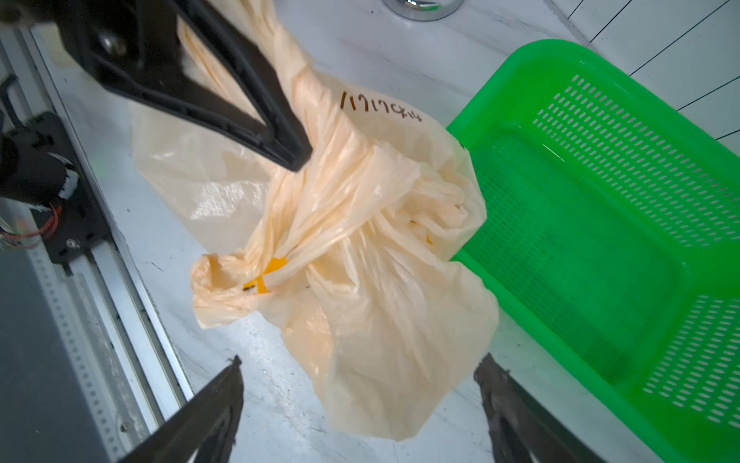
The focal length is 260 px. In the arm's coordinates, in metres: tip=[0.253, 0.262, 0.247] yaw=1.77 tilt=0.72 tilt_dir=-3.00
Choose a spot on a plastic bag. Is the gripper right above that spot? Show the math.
Plastic bag: at (368, 278)
Where the gripper would land: (351, 326)
Offset right in the image ~ 0.004 m
Offset up in the image ~ 0.035 m
Image right, in the arm's axes = (cos(yaw), sin(yaw)) = (cos(1.77), sin(1.77)) = (-0.198, 0.980)
Image up, in the arm's axes = (-sin(yaw), cos(yaw)) = (-0.980, -0.198)
Move = offset right * image right + offset up * image up = 0.004 * (-0.198, 0.980) + 0.035 * (-0.980, -0.198) = (-0.035, -0.003) m
Target = tip + move = (0.253, 0.262) + (-0.035, -0.003) = (0.218, 0.259) m
Length of the move = sqrt((-0.035)**2 + (-0.003)**2) = 0.035 m
Lined up (within 0.02 m)? 0.035 >= 0.02, so no
